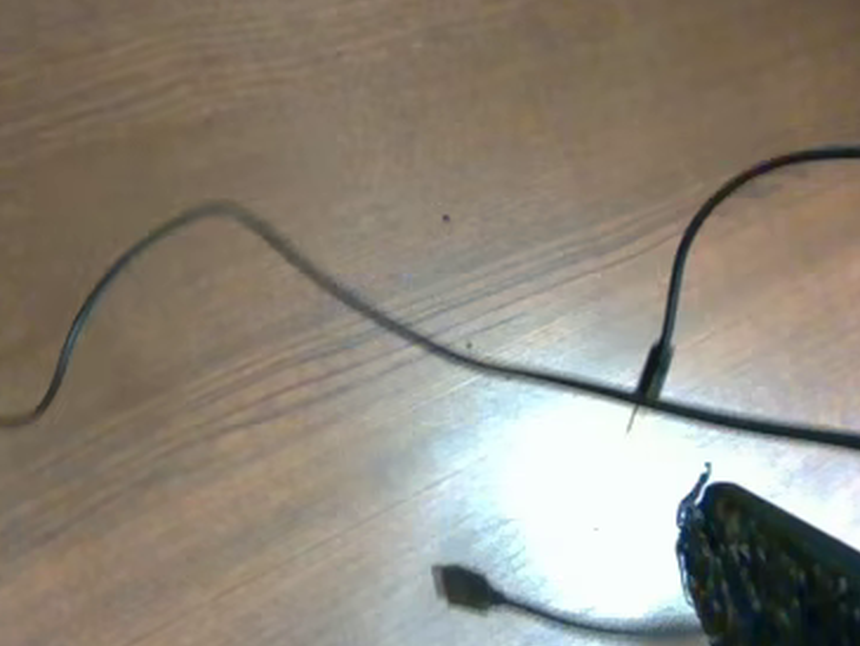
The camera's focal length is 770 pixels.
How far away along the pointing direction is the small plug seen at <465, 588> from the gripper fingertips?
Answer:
Around 22.9 cm to go.
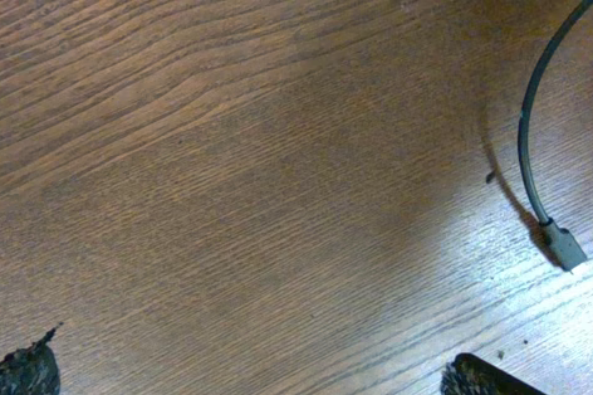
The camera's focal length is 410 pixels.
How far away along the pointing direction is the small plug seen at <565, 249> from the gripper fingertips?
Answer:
Around 11.3 cm to go.
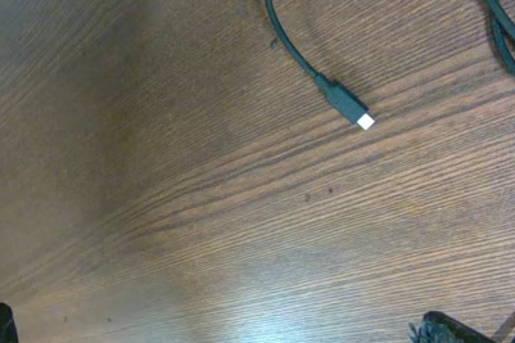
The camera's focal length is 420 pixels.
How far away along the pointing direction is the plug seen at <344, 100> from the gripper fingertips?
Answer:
Around 15.9 cm to go.
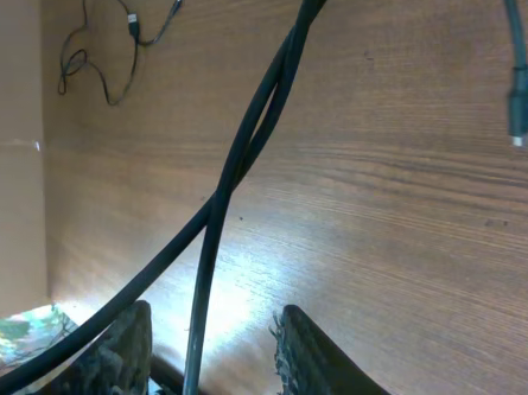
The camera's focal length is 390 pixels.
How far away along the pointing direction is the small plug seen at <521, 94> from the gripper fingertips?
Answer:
Around 17.9 cm to go.
